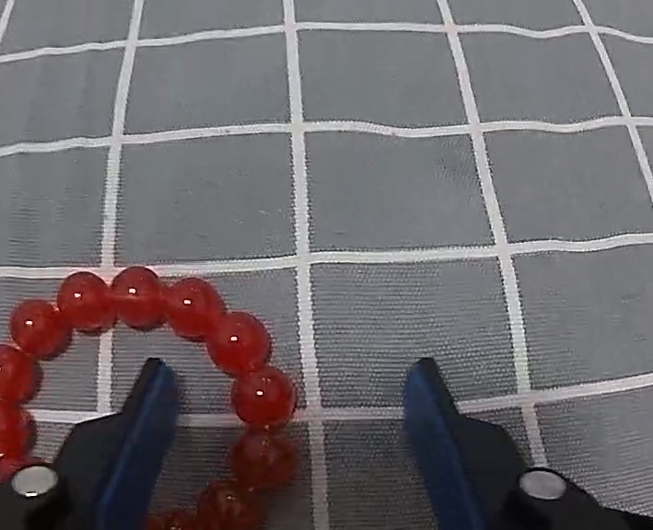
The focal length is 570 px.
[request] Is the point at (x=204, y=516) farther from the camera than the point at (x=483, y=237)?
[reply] Nope.
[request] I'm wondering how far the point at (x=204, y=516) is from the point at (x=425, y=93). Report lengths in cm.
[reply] About 12.2 cm apart.
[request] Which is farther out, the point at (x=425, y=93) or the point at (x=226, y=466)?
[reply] The point at (x=425, y=93) sits farther back.
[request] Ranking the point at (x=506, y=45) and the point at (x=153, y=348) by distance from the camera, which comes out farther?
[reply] I'd go with the point at (x=506, y=45).
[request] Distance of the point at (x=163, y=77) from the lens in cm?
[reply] Its depth is about 15.2 cm.
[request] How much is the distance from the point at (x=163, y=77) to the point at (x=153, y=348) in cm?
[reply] roughly 7.8 cm
